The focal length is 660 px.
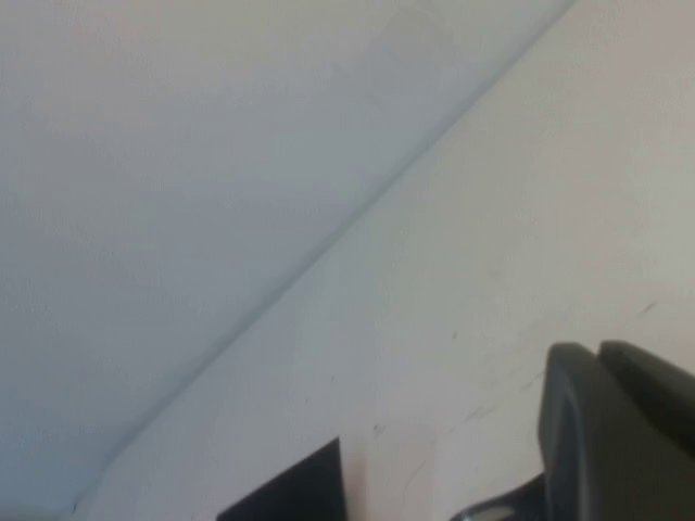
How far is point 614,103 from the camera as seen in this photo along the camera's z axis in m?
0.547

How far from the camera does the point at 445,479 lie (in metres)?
0.455

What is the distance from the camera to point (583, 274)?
0.459m

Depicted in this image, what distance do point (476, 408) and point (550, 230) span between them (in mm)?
154

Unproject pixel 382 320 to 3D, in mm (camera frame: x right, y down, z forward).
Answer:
(37, 46, 655)

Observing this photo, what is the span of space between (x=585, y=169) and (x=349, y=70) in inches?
12.61

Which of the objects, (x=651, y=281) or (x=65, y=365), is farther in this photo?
(x=65, y=365)

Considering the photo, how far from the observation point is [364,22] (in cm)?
71.0

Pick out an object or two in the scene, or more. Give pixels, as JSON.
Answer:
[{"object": "glasses", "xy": [494, 508]}]

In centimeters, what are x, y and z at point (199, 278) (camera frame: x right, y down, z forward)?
(-20.3, 0.5, 91.5)

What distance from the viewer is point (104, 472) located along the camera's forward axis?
1161mm

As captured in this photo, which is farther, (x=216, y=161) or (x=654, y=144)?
(x=216, y=161)

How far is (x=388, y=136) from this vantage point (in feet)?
2.615

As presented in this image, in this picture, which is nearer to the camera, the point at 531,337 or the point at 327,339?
the point at 531,337

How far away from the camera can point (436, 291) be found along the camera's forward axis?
0.604 metres

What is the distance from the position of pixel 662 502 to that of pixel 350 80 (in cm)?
72.4

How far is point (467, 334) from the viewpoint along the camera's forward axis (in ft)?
1.733

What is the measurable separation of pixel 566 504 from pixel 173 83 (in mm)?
718
